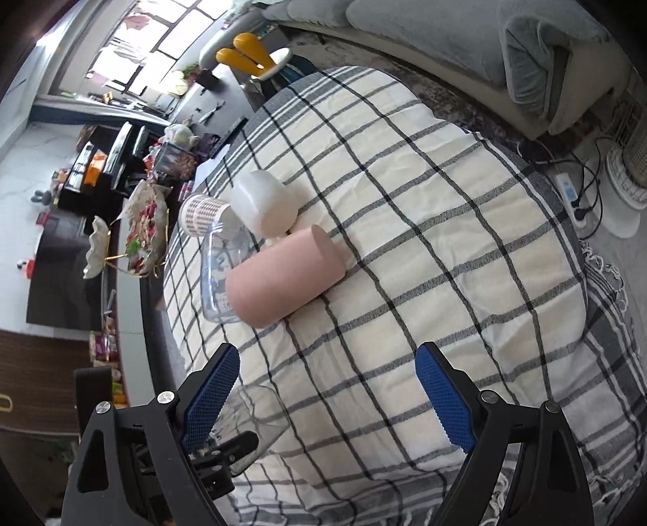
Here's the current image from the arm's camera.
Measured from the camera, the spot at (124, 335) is 46.8 inches away.
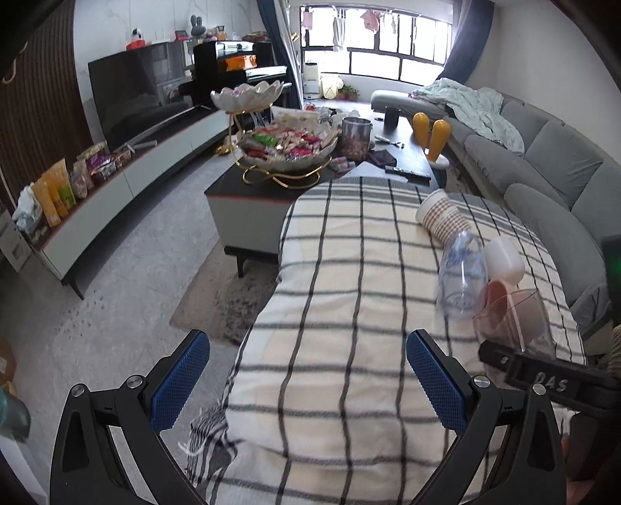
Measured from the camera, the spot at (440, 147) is 42.5 inches away.
